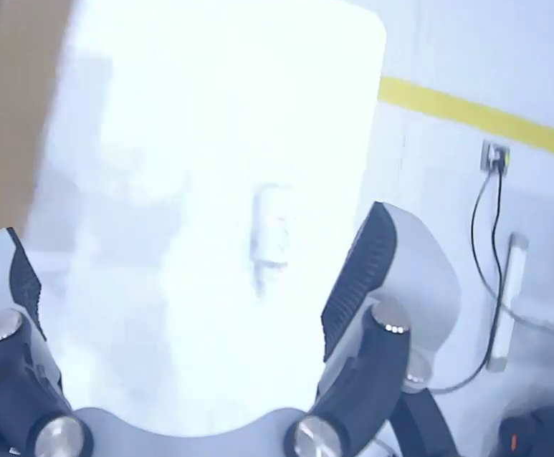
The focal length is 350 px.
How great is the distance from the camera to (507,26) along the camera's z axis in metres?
1.40

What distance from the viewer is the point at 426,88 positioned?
127.5 cm

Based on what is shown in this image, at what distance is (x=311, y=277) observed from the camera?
0.46 metres

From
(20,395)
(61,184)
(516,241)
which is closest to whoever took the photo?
(20,395)

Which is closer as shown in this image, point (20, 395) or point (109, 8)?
point (20, 395)

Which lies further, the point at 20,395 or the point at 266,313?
the point at 266,313

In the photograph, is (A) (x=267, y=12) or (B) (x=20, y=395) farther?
(A) (x=267, y=12)

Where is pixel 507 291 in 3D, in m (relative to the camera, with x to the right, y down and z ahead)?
(0.782, 0.212, 1.343)

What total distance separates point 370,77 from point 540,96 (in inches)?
54.02

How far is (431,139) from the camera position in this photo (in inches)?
50.04

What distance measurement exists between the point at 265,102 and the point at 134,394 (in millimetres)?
379

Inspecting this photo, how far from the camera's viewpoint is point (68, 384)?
1.214 feet

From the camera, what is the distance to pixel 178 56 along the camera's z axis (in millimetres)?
386

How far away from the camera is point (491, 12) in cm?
137.7

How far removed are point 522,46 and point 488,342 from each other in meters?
1.14

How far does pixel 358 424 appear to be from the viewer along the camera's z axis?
70 millimetres

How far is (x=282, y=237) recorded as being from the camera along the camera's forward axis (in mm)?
408

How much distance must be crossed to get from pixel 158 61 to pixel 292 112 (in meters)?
0.18

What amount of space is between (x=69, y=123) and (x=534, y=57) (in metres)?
1.77

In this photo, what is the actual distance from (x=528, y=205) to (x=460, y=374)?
26.18 inches

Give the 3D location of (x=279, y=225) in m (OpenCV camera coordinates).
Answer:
(0.002, -0.002, 0.406)

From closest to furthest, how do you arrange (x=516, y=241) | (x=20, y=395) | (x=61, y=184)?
(x=20, y=395) → (x=61, y=184) → (x=516, y=241)

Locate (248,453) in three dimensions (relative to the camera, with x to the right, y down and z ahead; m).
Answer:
(-0.005, 0.039, 0.064)
